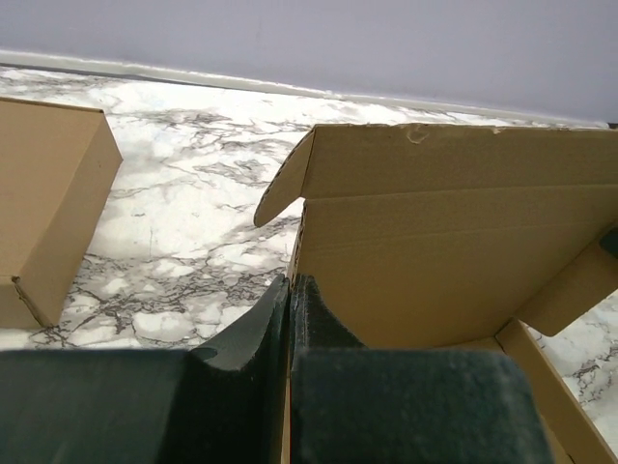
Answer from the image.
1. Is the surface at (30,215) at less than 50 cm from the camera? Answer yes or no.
yes
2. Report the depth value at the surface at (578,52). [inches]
22.8 in
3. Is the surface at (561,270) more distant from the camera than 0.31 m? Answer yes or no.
no
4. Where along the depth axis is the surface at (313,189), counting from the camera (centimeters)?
13.6 cm
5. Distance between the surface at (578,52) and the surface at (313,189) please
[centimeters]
66.2 cm
